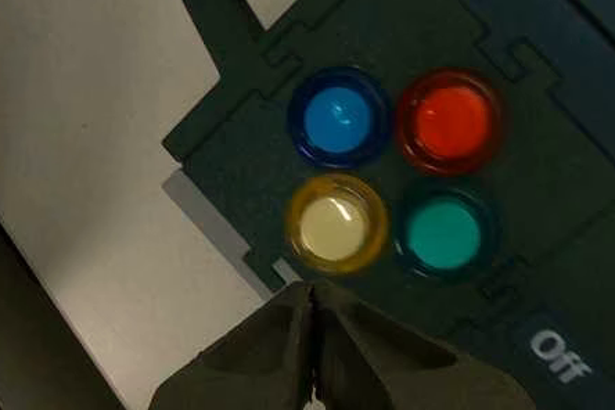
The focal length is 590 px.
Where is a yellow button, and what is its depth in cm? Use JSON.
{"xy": [335, 222], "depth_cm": 18.5}
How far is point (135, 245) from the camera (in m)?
0.30
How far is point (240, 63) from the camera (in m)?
0.19
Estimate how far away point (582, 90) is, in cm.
17.0
